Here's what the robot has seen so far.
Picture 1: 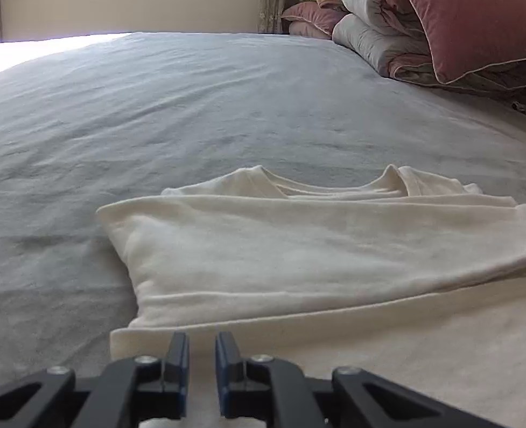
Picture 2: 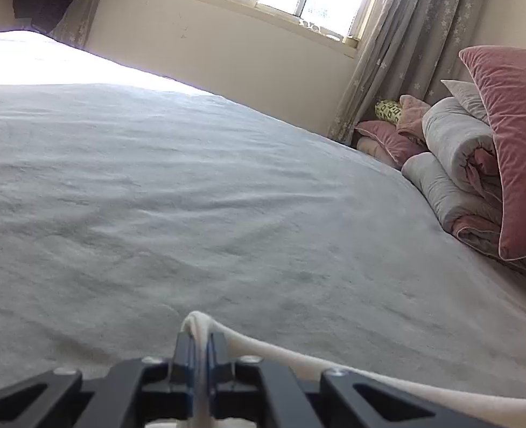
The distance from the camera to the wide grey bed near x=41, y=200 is 297 millimetres.
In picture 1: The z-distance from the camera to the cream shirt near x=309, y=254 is 236 millimetres.
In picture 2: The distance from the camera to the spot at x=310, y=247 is 440 millimetres.
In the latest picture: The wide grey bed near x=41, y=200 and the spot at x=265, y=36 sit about 2213 millimetres from each other.
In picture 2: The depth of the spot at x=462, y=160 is 883 millimetres.
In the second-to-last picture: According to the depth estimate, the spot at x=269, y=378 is 96 millimetres from the camera.
